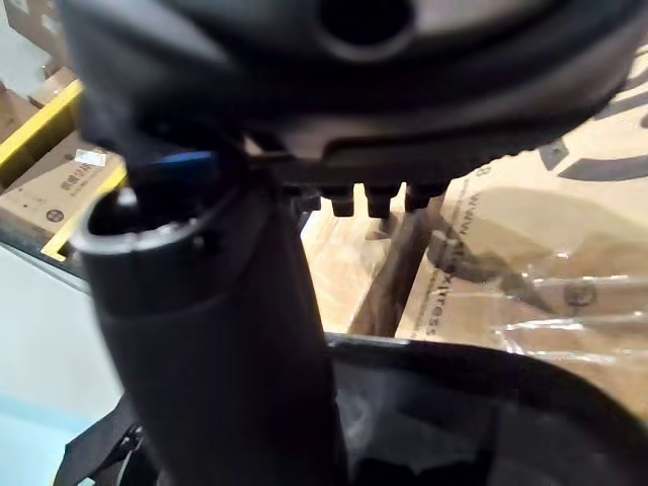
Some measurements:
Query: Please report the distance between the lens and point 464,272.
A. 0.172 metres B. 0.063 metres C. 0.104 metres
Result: C.
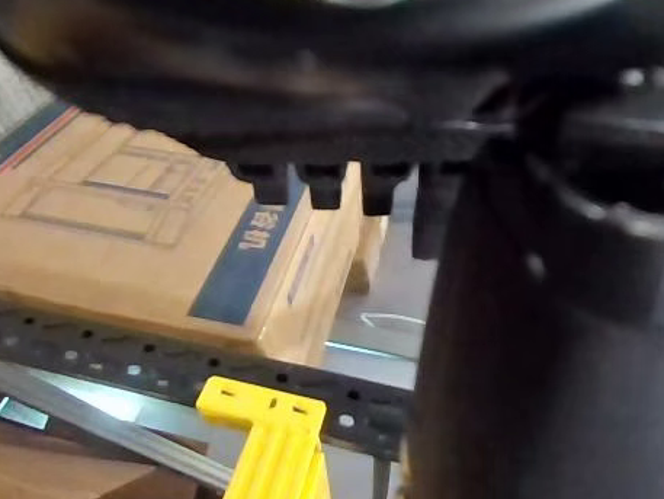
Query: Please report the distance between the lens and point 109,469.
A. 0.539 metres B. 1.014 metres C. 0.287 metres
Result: A.
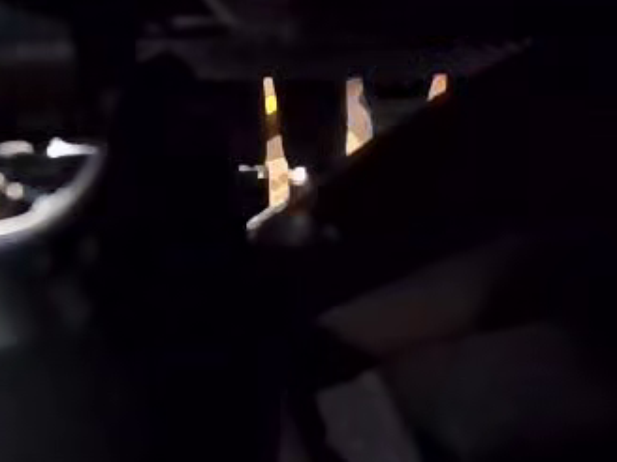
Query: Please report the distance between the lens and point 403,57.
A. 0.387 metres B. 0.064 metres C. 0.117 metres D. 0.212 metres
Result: B.
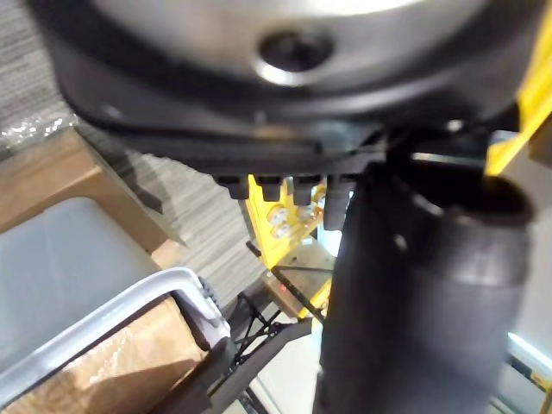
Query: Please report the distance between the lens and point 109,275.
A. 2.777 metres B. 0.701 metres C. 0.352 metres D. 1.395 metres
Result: C.
